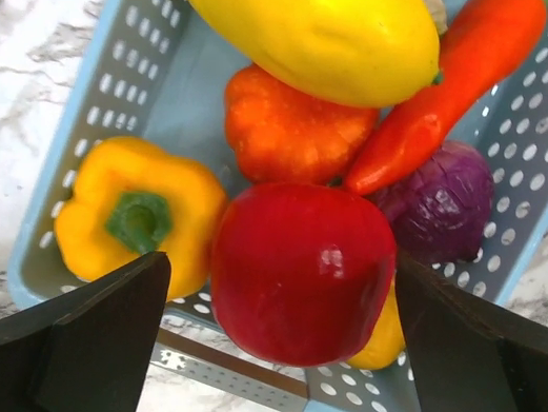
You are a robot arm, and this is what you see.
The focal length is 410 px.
Operator: Which one is more distant from the lens: the point at x=129, y=279 or the point at x=198, y=20?
Robot: the point at x=198, y=20
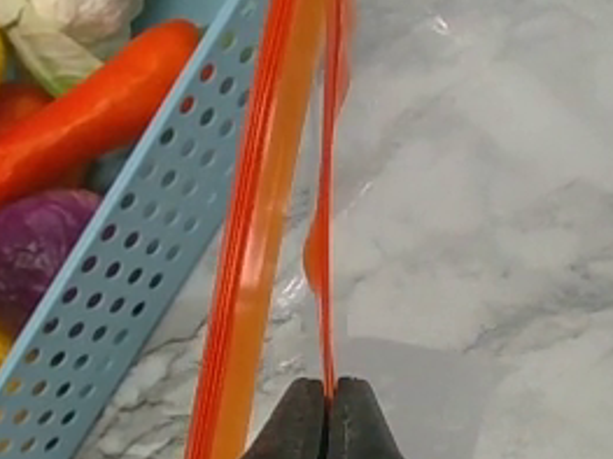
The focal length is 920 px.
Operator: Which one is more distant from the lens: the point at x=124, y=378 or the point at x=586, y=241?
Robot: the point at x=124, y=378
